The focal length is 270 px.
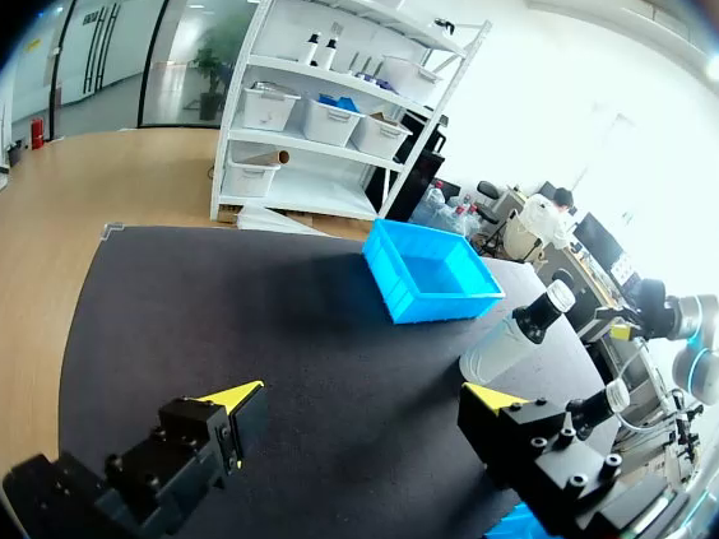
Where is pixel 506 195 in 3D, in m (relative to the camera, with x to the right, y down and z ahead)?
(1.522, -0.793, 2.424)

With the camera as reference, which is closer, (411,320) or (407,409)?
(407,409)

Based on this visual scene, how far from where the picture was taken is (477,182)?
237.5cm

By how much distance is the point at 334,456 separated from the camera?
0.220 m

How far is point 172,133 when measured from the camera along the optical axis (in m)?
2.119

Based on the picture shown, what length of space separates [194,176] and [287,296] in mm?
1990

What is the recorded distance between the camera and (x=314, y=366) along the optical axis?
0.290 m

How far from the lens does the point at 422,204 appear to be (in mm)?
2108

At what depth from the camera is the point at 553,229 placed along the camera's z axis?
5.615 ft

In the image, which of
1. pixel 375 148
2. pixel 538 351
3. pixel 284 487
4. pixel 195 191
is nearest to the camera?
pixel 284 487

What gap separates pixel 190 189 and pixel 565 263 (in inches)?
127.30

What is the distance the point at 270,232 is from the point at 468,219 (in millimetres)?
1770

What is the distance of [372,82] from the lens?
4.331 feet

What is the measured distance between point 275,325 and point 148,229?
0.262m

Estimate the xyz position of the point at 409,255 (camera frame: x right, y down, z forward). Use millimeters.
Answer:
(100, -28, 526)

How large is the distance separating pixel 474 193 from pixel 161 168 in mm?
2892

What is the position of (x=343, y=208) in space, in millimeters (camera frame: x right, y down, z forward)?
(-109, -422, 1815)

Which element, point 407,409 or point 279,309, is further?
point 279,309

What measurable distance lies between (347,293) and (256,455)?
25.7 centimetres

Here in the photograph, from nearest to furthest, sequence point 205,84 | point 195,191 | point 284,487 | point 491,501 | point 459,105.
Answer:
point 284,487
point 491,501
point 195,191
point 459,105
point 205,84

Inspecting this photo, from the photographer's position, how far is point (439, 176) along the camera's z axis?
7.448 ft

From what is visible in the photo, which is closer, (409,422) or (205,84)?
(409,422)

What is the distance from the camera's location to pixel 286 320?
12.59 inches
